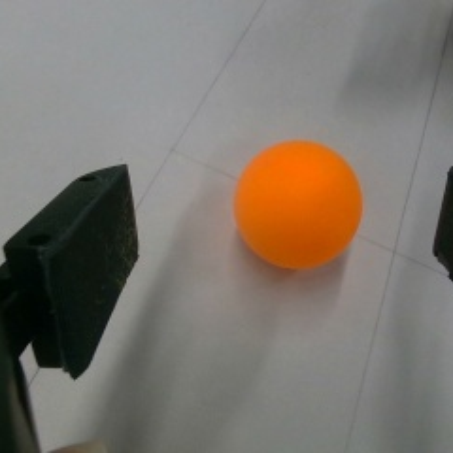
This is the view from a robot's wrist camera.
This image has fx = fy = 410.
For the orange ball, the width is 4 centimeters.
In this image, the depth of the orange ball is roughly 11 centimeters.
